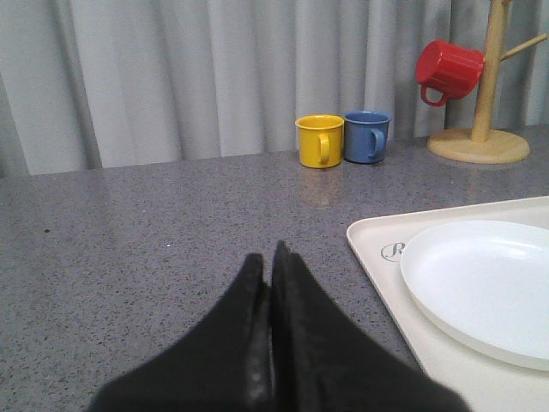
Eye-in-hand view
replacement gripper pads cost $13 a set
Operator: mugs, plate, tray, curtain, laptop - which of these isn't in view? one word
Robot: laptop
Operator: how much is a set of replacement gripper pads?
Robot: $13
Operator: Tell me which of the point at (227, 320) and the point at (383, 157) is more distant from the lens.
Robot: the point at (383, 157)
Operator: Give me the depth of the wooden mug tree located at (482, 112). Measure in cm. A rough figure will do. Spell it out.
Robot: sixty-seven centimetres
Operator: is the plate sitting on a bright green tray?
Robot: no, the tray is off-white
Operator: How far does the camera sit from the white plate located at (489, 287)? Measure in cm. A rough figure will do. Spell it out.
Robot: thirty-seven centimetres
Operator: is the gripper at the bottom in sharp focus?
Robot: No, the dark shape at the bottom edge is blurred while the counter behind it looks sharper.
